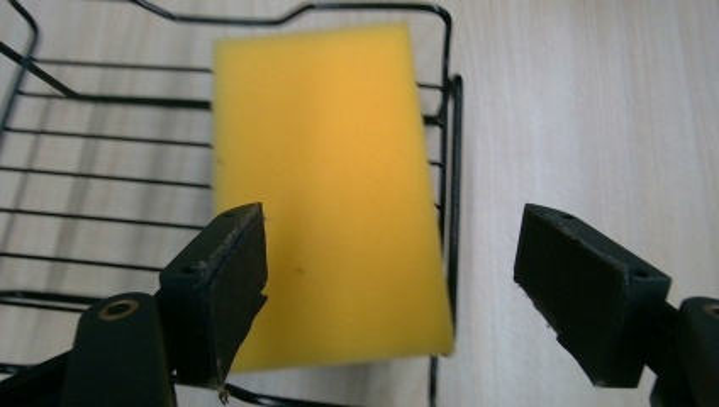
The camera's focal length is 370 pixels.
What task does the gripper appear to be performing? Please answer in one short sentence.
The gripper appears to be either picking up a sponge from a wire rack or placing it there.
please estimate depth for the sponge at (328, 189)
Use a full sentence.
The sponge at (328, 189) appears at a camera distance of 12 cm.
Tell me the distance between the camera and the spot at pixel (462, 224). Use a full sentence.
The picture puts the spot at pixel (462, 224) at a depth of 18 cm.
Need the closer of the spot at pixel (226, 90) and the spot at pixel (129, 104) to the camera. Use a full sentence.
Comparing the spot at pixel (226, 90) with the spot at pixel (129, 104), the nearer to the camera is the spot at pixel (226, 90).
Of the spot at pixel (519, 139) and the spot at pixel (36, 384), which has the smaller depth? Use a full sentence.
Between the spot at pixel (519, 139) and the spot at pixel (36, 384), the one more in the foreground is the spot at pixel (36, 384).
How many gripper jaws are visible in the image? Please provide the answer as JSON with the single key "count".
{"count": 2}
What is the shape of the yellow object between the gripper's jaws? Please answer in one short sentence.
It is roughly rectangular.
